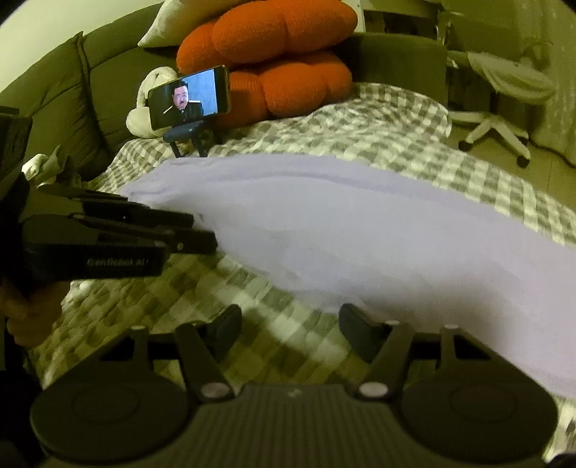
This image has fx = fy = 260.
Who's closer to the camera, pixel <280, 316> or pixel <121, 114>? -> pixel <280, 316>
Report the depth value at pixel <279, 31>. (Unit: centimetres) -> approx. 31.9 centimeters
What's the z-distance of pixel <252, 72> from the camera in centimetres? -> approx. 40.0 centimeters
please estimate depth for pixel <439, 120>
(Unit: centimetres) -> approx. 41.6 centimeters
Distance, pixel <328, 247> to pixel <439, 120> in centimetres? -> approx. 41.9 centimeters
